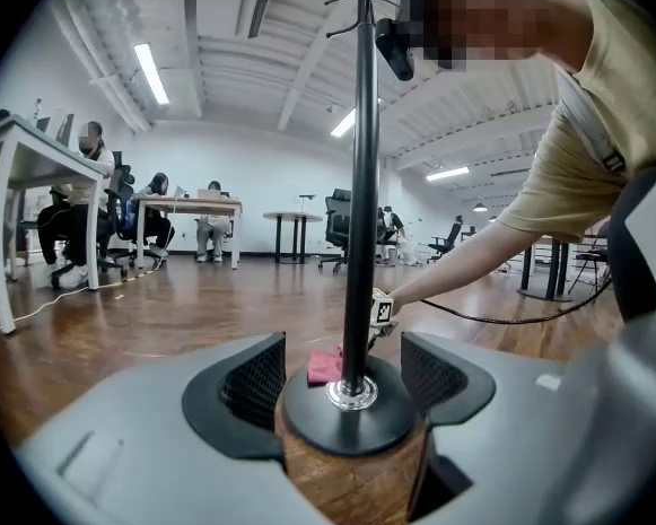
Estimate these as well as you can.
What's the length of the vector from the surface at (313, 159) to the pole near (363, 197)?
3.65 m
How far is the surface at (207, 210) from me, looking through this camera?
1.77 m
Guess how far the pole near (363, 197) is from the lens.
0.26 m
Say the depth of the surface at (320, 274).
1.74 m
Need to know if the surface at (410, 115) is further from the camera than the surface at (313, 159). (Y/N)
N
